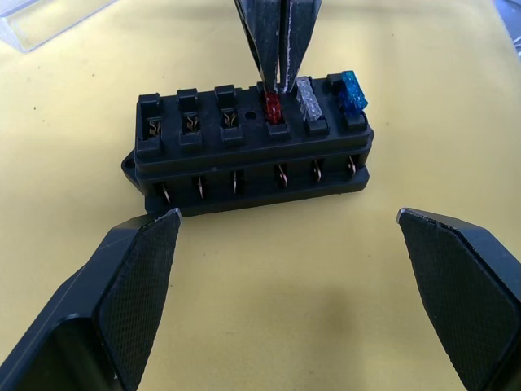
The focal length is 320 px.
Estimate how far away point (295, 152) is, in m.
0.125
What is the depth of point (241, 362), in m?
0.108
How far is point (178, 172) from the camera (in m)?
0.123
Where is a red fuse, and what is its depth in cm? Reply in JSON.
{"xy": [273, 113], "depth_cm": 12.4}
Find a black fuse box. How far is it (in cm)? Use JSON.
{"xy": [208, 155], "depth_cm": 11.9}
